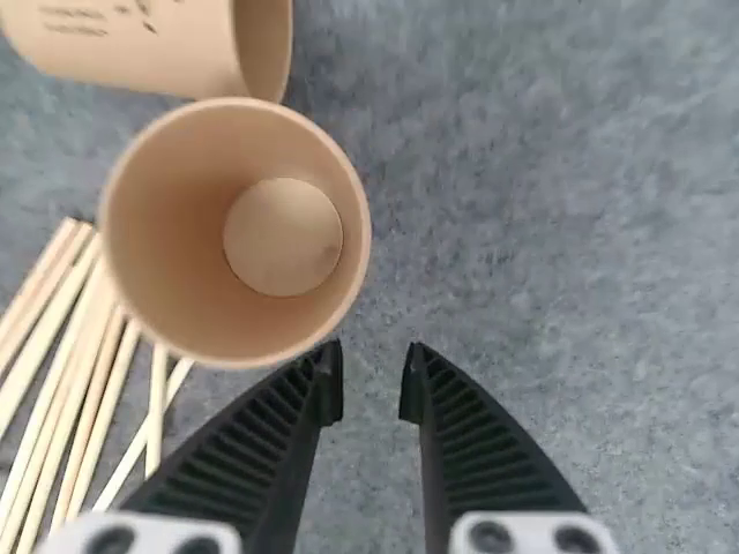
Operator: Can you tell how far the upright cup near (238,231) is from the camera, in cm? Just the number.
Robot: 23
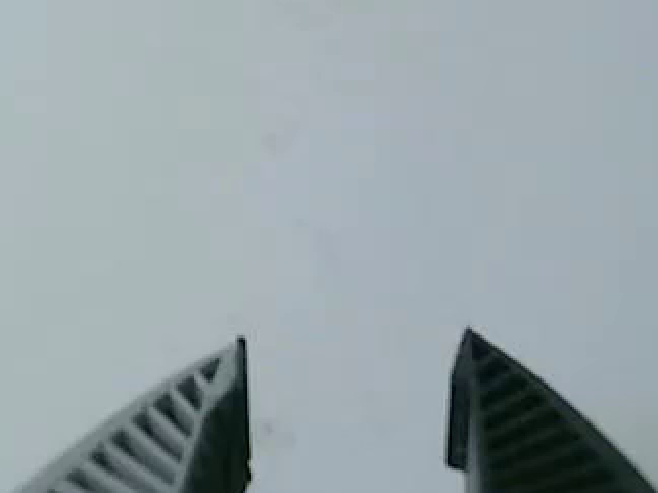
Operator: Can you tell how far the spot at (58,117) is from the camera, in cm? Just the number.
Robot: 49
